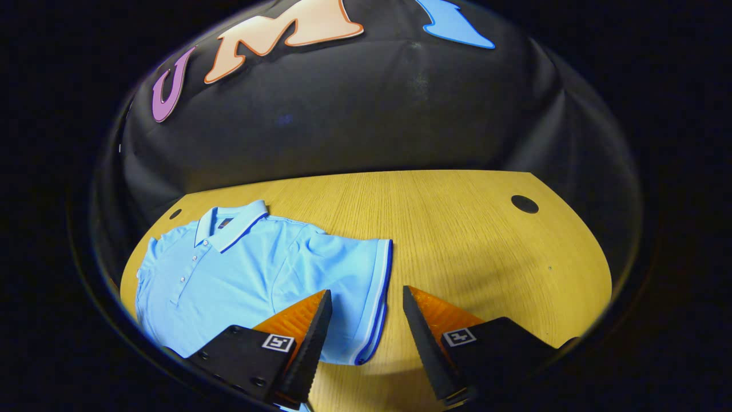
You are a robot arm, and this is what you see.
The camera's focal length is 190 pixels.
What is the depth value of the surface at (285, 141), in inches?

about 12.6 in

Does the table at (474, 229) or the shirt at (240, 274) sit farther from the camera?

the table

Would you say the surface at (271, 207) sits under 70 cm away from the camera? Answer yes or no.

yes

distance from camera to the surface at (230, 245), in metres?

about 0.208 m

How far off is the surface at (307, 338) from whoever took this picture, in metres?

about 0.068 m

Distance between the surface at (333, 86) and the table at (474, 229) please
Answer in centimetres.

about 34.2 cm

